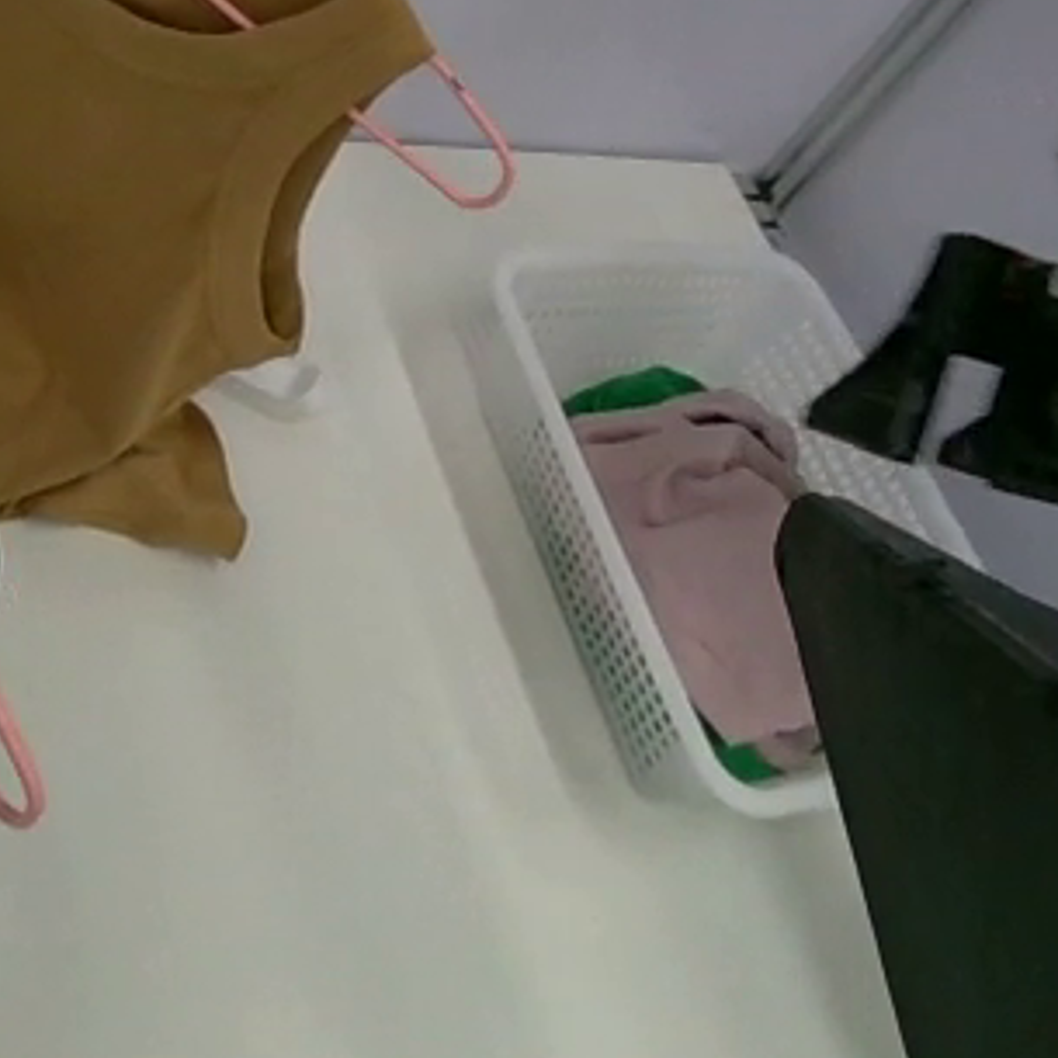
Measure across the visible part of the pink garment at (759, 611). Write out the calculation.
True size ~ 20.0 cm
Edges: (670, 402), (816, 743)
Size in pixels = sqrt((816 - 670)**2 + (743 - 402)**2) = 371 px
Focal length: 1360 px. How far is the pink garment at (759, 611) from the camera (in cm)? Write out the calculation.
Depth = focal length * true size / size in pixels = 1360 * 20.0 / 371 = 73.3 cm
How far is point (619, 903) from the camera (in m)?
0.700
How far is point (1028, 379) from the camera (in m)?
0.546
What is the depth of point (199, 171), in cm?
56.1
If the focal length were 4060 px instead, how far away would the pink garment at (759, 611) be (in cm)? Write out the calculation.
Depth = focal length * true size / size in pixels = 4060 * 20.0 / 371 = 218.9 cm
